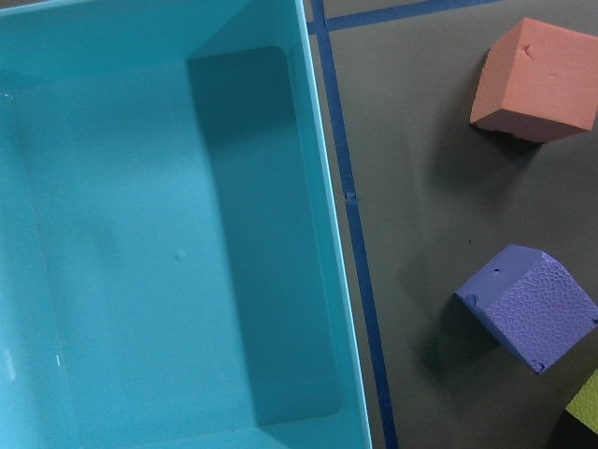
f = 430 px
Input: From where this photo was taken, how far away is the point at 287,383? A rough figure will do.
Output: The point at 287,383 sits about 14 inches away.
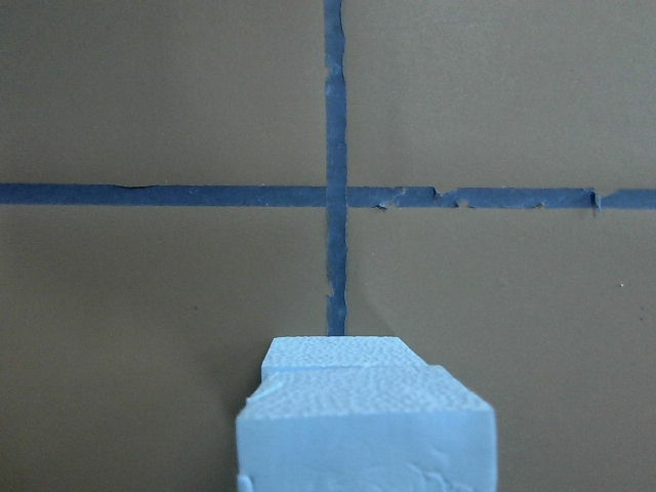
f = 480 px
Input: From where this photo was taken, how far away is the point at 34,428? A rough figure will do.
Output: The point at 34,428 sits about 9 inches away.
